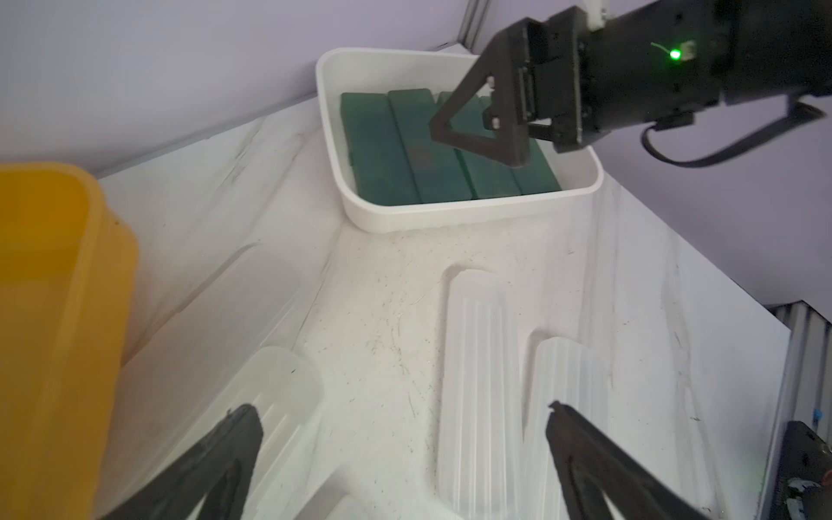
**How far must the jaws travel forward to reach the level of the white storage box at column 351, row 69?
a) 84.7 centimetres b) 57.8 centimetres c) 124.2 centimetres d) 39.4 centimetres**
d) 39.4 centimetres

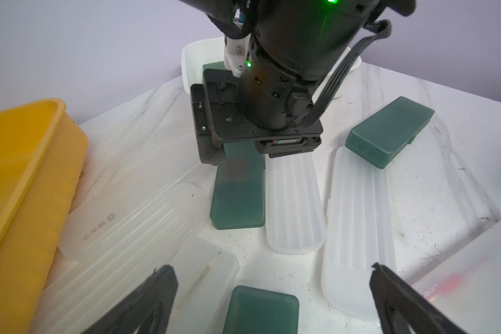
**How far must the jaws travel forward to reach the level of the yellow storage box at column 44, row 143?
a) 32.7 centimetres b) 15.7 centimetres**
b) 15.7 centimetres

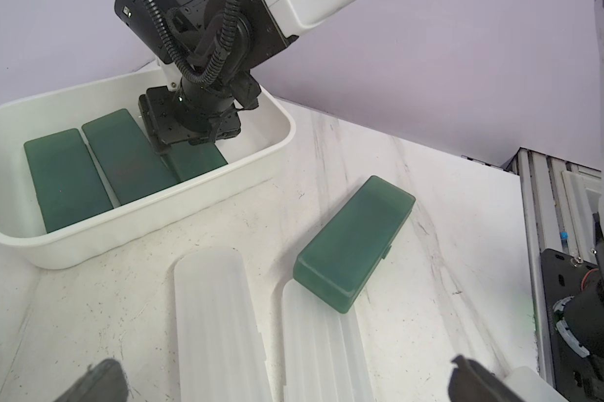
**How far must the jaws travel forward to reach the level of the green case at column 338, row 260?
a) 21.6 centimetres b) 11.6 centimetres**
a) 21.6 centimetres

